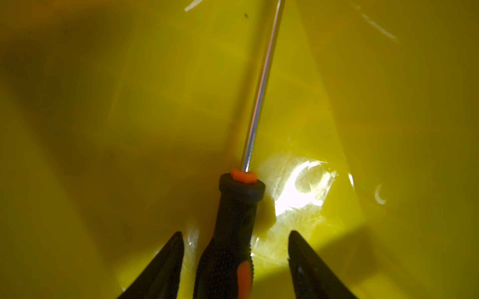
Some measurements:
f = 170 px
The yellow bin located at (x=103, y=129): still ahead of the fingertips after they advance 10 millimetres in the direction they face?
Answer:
Yep.
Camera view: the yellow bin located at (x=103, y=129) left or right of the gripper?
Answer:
Left.
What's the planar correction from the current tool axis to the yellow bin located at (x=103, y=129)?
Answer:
Left: 68 millimetres, up: 56 millimetres.
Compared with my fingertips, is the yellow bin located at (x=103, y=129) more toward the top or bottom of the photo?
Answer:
Top.
